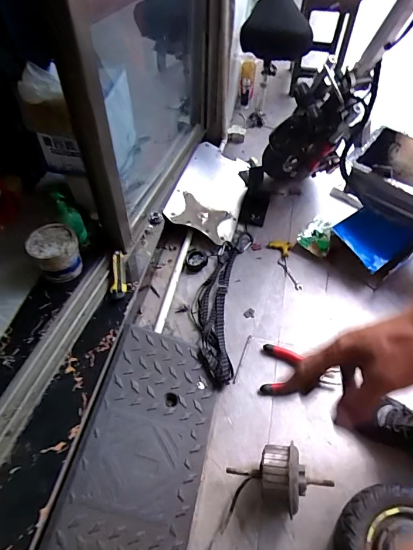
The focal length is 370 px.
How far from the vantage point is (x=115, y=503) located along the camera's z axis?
2.290ft

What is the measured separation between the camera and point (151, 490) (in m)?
0.728

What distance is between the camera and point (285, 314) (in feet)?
3.378

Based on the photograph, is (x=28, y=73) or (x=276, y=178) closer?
(x=28, y=73)

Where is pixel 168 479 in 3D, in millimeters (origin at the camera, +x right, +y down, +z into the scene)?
(-78, 413, 749)

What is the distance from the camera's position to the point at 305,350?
95.6 centimetres

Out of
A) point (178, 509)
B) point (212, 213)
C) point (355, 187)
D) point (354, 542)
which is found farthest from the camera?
point (212, 213)

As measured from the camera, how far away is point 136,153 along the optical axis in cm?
139.6

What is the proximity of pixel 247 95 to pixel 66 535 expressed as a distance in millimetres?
1662

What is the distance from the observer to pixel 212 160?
4.411ft

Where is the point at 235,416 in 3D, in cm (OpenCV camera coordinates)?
(6.7, 32.6, 85.6)

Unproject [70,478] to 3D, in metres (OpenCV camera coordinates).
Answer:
(-0.255, 0.383, 0.695)

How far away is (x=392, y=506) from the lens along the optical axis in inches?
27.36

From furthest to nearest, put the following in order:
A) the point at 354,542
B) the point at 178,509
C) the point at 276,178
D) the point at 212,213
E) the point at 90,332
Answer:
the point at 276,178, the point at 212,213, the point at 90,332, the point at 178,509, the point at 354,542

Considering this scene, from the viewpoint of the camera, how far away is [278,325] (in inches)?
39.40

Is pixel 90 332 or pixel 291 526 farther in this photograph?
pixel 90 332

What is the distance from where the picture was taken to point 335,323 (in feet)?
3.361

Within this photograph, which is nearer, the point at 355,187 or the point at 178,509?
the point at 178,509

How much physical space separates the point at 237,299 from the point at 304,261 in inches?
10.14

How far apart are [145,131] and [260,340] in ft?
3.204

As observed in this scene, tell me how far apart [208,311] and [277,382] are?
256mm

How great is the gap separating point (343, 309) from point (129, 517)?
2.397 feet

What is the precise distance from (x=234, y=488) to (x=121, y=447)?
244mm
